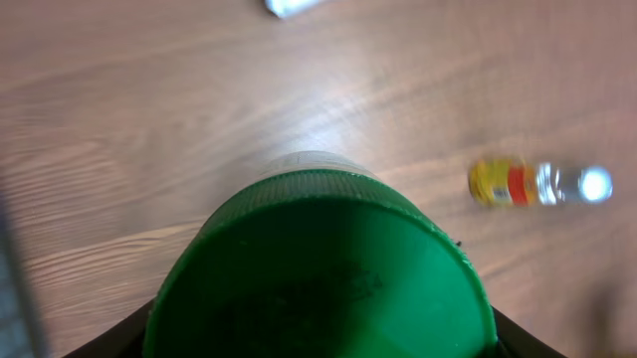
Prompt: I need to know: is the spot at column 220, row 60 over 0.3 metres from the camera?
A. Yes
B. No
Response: A

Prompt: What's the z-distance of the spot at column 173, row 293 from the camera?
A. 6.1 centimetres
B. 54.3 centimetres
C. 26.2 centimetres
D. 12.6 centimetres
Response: A

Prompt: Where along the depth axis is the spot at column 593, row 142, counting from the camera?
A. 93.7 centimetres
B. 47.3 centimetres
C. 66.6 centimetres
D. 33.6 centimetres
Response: B

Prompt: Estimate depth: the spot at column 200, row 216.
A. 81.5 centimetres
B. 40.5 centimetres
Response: B

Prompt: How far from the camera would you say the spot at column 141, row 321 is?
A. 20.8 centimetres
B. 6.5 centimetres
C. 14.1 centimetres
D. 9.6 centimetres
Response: B

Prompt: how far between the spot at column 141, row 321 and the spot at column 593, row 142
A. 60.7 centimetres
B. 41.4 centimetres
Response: A

